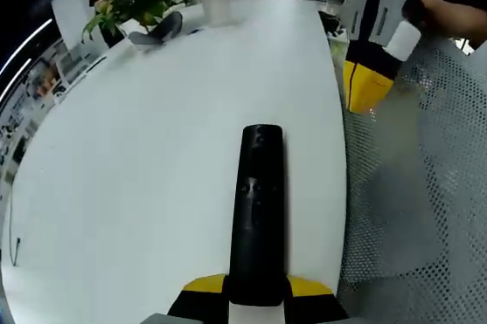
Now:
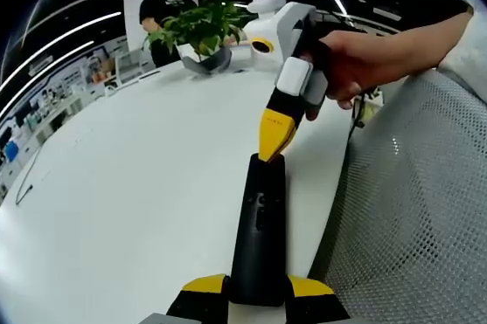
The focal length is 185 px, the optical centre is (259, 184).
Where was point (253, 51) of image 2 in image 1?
[205, 8]
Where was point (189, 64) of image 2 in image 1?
[136, 39]
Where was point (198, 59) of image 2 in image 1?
[145, 31]
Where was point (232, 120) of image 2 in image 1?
[206, 88]
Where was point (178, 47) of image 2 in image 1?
[121, 26]
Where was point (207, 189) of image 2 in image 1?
[210, 180]
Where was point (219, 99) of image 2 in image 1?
[182, 68]
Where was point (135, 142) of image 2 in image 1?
[104, 147]
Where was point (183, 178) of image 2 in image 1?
[176, 175]
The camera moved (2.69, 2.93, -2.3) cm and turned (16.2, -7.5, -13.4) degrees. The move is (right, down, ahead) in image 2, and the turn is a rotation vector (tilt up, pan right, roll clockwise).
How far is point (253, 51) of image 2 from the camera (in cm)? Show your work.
Same point in image 1: (205, 8)
Lens distortion: too large to triangulate
Depth ≈ 48.3 cm
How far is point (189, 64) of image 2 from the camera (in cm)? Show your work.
Same point in image 1: (136, 39)
Lens distortion: too large to triangulate
Depth ≈ 44.9 cm
